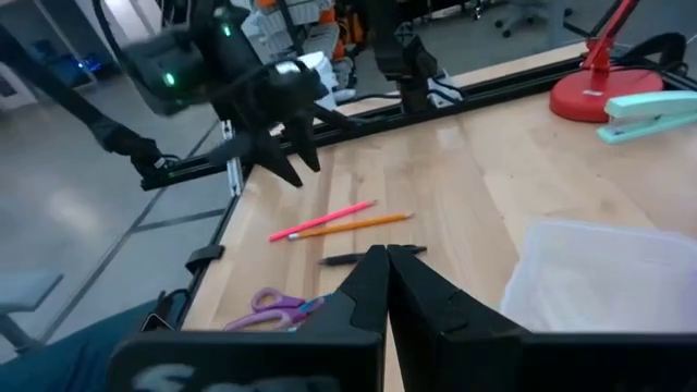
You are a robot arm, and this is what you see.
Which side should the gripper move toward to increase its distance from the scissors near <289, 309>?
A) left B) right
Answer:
B
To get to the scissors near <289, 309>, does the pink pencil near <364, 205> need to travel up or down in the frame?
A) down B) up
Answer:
A
